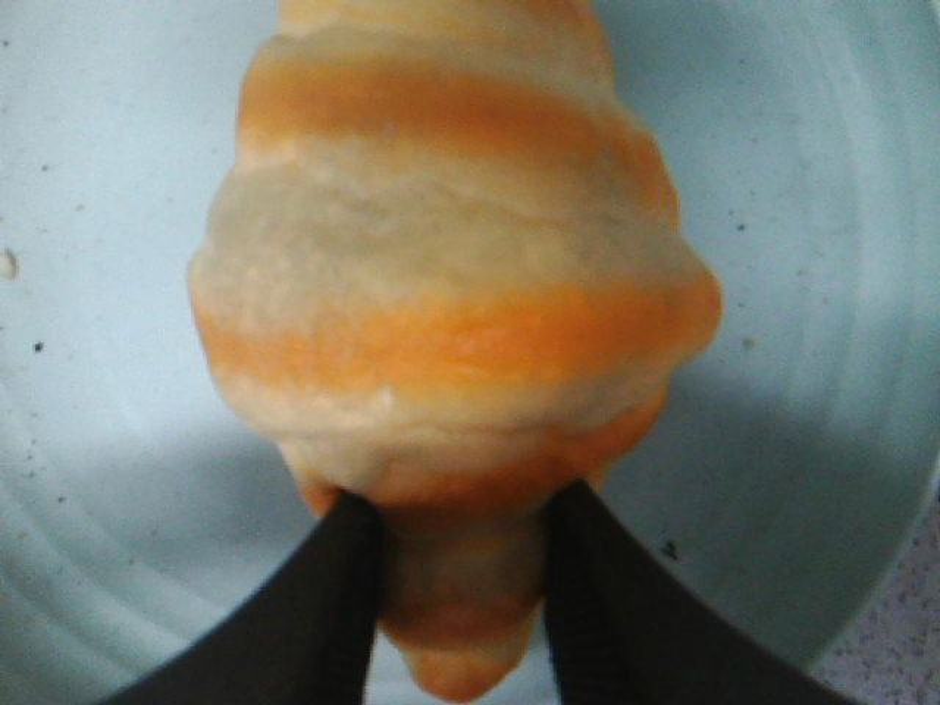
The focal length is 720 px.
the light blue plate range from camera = 16 cm.
